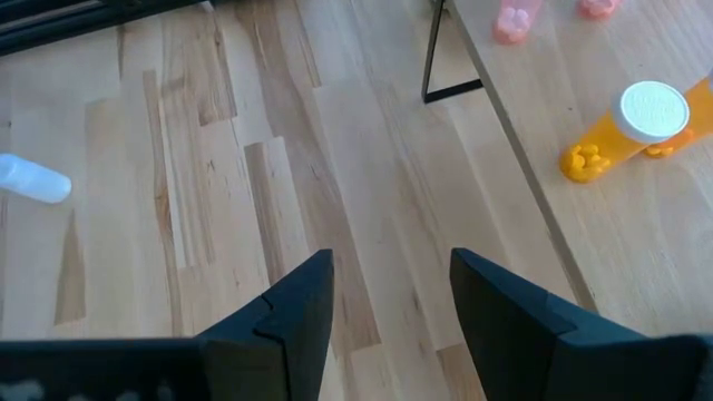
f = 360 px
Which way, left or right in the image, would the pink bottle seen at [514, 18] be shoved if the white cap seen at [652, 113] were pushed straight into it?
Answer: Left
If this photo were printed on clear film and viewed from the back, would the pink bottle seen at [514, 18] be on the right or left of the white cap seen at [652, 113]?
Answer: Right
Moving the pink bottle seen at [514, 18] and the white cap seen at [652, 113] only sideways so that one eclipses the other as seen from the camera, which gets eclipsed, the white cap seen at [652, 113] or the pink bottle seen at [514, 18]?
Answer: The pink bottle
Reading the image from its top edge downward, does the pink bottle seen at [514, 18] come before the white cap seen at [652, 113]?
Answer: Yes
